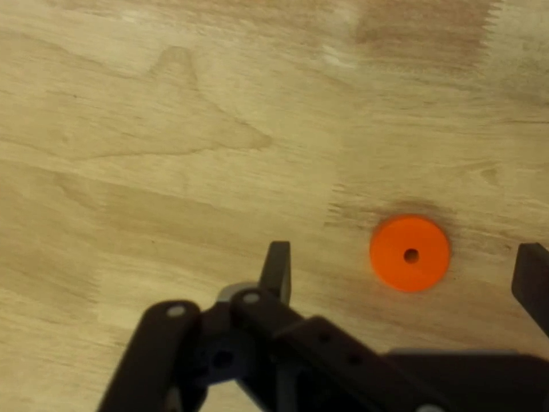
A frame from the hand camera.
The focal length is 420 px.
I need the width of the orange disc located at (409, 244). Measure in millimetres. 37 millimetres
